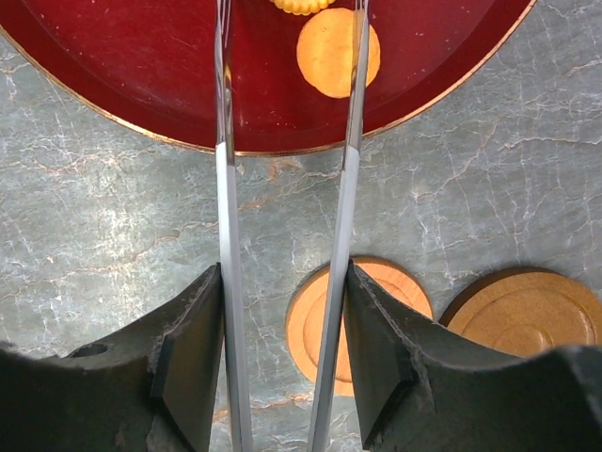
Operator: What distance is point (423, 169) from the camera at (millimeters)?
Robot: The camera is 233mm from point (423, 169).
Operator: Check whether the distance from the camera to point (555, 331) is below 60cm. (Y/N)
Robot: Y.
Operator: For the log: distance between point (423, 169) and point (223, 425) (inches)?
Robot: About 8.0in, straight-line.
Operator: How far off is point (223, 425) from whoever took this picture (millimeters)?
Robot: It's roughly 263mm from the lens.
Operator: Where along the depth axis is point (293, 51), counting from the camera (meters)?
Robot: The depth is 0.211m.
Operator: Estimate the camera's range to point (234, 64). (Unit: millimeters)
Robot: Approximately 210mm.
